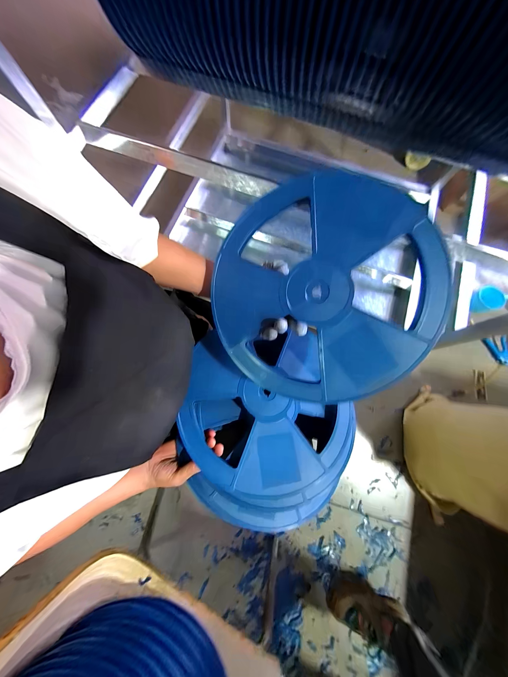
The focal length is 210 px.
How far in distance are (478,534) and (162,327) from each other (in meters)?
1.22

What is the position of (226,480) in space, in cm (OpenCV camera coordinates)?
(-4.4, 22.5, 34.1)

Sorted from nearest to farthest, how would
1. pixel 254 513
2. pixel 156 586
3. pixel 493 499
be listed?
pixel 254 513 < pixel 156 586 < pixel 493 499

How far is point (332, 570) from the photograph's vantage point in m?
0.73

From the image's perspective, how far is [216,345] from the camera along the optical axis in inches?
16.83

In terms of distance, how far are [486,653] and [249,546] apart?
28.24 inches

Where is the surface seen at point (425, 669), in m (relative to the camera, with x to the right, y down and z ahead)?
(0.458, 0.885, 0.572)

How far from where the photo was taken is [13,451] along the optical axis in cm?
17.1

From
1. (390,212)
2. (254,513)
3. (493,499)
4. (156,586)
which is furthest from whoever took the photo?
(493,499)

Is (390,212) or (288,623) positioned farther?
(288,623)

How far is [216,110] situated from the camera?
1.07m

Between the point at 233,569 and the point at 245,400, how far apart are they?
2.582ft

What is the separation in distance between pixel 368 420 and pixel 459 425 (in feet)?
0.91

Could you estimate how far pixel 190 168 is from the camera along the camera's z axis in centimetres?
41.3

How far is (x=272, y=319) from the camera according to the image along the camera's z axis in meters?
0.33

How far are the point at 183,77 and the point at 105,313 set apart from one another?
2.089 ft

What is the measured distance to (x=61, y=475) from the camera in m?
0.20

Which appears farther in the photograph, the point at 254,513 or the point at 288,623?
the point at 288,623

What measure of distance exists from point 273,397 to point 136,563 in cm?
42.9

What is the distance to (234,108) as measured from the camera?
1333 mm

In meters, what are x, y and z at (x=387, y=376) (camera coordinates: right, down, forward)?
(0.183, 0.052, 0.293)

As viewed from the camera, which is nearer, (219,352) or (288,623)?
(219,352)

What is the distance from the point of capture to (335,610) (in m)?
0.69
